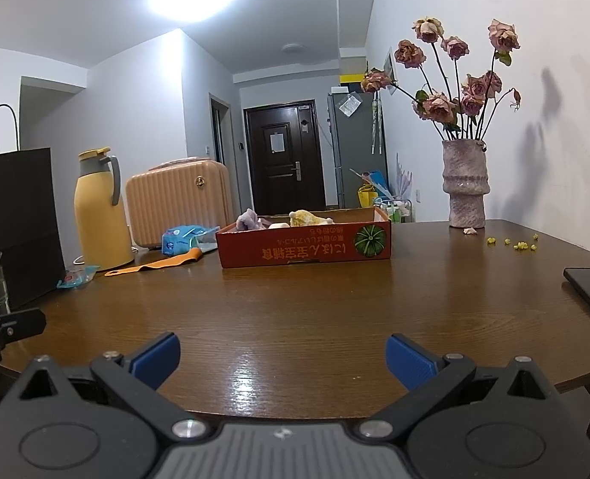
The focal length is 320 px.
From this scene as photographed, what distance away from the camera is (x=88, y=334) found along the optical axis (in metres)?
0.35

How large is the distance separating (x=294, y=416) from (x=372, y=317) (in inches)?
6.78

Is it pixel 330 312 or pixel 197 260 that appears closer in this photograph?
pixel 330 312

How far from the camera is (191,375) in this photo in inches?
10.18

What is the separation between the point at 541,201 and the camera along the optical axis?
2.197 ft

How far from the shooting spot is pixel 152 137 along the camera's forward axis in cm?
297.5

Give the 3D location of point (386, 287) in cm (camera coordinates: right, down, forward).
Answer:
(12.8, 6.7, 42.9)

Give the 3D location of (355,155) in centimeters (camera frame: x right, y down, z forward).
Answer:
(64.1, -89.6, 326.9)

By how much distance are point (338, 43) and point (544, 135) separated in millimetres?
3642

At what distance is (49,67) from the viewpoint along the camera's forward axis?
2308 millimetres

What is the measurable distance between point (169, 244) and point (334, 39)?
13.011ft

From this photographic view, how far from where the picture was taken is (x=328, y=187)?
16.686 ft

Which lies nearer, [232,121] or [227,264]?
[227,264]

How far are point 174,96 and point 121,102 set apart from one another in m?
0.69

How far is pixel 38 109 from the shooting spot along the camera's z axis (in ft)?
9.97

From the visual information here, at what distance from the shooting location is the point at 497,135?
86.9 cm

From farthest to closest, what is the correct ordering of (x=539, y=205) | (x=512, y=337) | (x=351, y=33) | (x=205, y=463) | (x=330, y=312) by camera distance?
(x=351, y=33) → (x=539, y=205) → (x=330, y=312) → (x=512, y=337) → (x=205, y=463)

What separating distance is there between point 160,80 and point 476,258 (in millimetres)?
3387

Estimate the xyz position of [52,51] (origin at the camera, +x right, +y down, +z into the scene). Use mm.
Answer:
(-2544, -2095, 2184)

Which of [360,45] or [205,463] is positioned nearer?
[205,463]

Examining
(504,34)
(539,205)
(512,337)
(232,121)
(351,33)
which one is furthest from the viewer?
(232,121)

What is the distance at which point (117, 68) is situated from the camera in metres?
2.86
